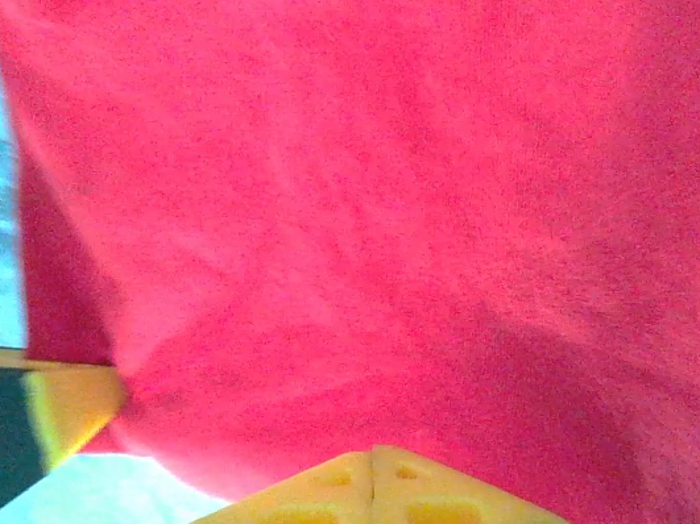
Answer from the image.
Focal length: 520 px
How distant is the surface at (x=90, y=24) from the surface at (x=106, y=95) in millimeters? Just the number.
28
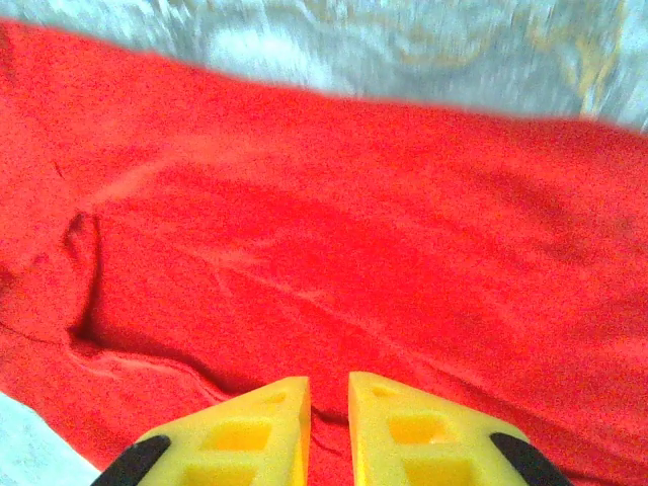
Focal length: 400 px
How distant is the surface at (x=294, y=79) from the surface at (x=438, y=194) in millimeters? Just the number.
80
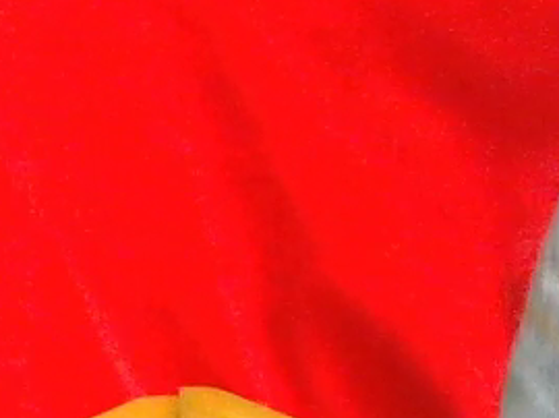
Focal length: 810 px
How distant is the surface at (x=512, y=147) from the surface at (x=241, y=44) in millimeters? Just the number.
52
